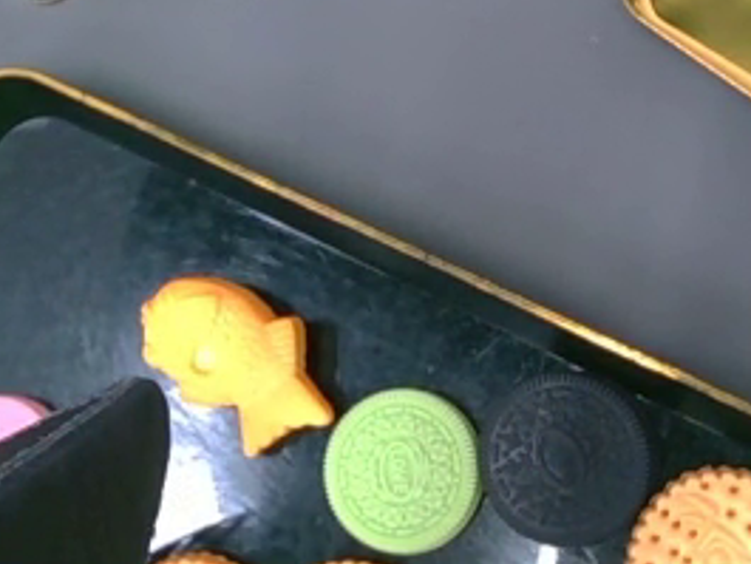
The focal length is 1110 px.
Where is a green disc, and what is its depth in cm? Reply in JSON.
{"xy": [403, 449], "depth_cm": 30.0}
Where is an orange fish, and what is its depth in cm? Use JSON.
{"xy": [216, 341], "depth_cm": 30.9}
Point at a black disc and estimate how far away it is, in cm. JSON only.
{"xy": [568, 463], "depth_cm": 28.6}
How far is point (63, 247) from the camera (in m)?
0.344
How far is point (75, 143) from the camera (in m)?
0.349
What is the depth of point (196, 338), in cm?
31.1
